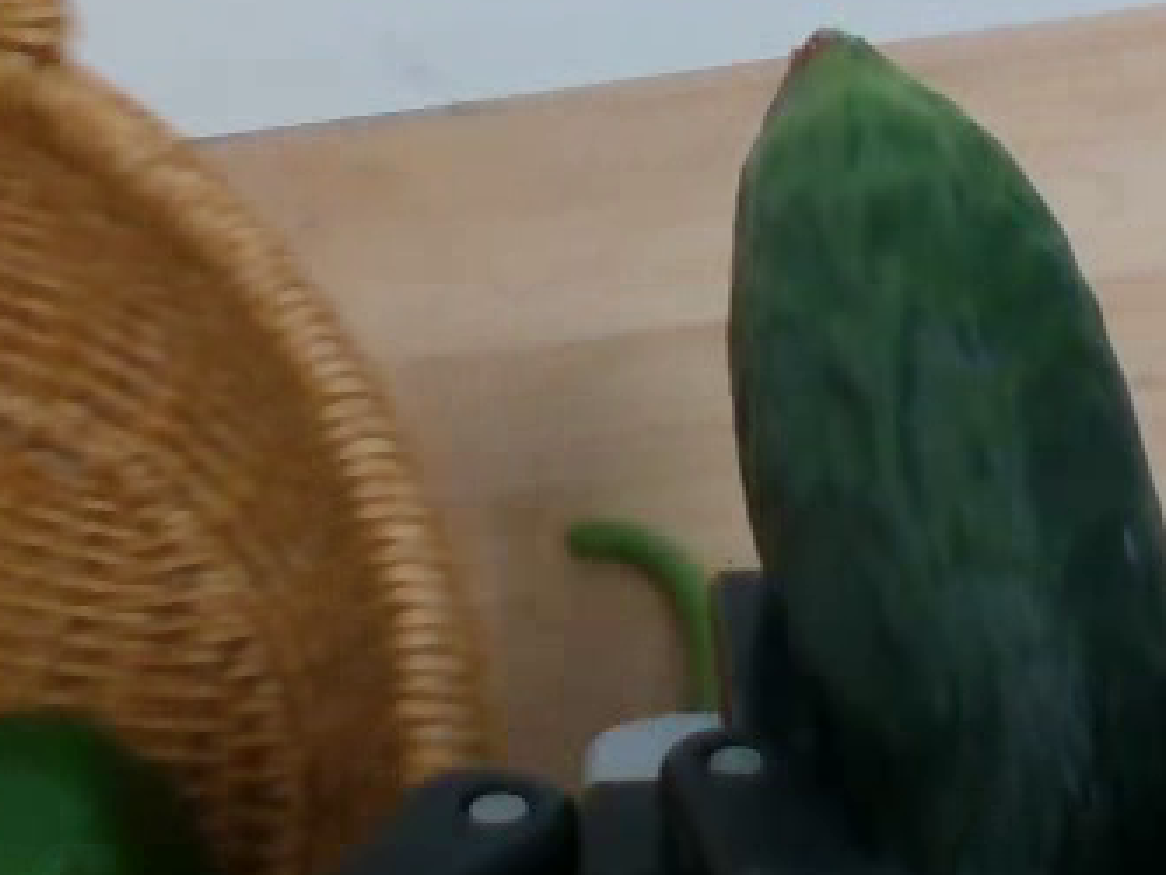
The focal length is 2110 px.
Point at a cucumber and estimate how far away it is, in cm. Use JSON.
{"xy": [954, 484], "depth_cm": 16.1}
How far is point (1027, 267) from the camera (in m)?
0.171
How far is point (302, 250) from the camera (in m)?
0.353
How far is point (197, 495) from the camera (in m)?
0.335
